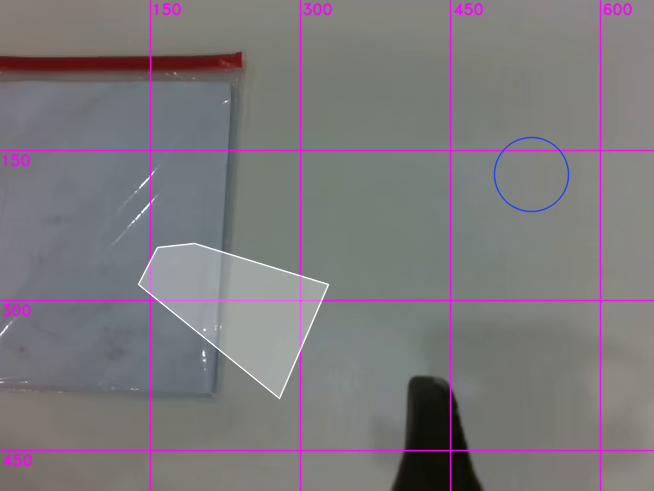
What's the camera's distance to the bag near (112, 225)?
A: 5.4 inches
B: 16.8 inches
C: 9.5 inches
B: 16.8 inches
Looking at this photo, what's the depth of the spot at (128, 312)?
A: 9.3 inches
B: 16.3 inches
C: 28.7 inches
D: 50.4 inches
B: 16.3 inches
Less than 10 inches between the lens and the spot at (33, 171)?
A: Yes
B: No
B: No
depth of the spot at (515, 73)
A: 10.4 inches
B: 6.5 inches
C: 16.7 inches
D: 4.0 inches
C: 16.7 inches
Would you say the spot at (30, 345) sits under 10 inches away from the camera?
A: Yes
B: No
B: No
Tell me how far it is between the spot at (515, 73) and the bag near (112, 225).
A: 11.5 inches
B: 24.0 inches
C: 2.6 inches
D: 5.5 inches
A: 11.5 inches
